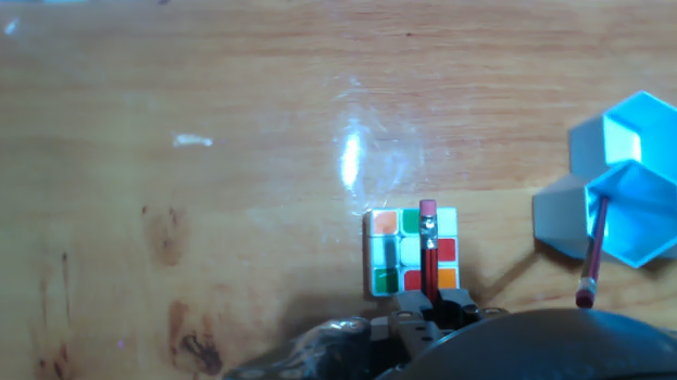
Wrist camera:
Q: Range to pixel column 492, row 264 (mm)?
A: 360 millimeters
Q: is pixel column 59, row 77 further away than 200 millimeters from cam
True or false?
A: True
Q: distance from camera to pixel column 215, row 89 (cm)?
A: 37.0 centimeters
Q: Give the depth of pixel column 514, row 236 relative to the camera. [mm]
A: 361 millimeters
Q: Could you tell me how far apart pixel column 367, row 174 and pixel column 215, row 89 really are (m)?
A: 0.130 meters
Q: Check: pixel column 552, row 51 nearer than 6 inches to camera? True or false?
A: False
